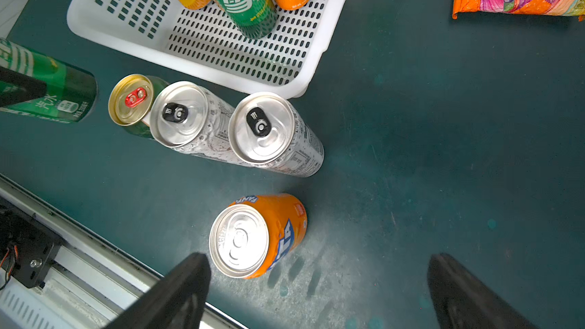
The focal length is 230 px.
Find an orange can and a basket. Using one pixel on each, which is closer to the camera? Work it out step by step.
Orange can: pixel (258, 230), depth ≈ 19.2 cm
Basket: pixel (124, 11), depth ≈ 34.1 cm
Comparison: 19.2 < 34.1
Closer: orange can
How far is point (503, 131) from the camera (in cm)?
28.6
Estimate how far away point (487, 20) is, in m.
0.321
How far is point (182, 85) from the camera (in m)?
0.200
